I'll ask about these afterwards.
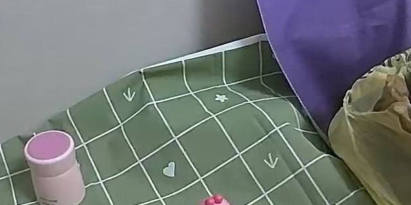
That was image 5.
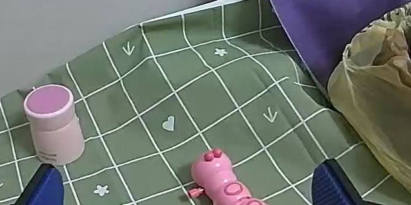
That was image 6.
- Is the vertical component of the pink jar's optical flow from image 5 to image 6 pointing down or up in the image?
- up
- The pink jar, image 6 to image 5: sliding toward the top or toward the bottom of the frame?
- toward the bottom
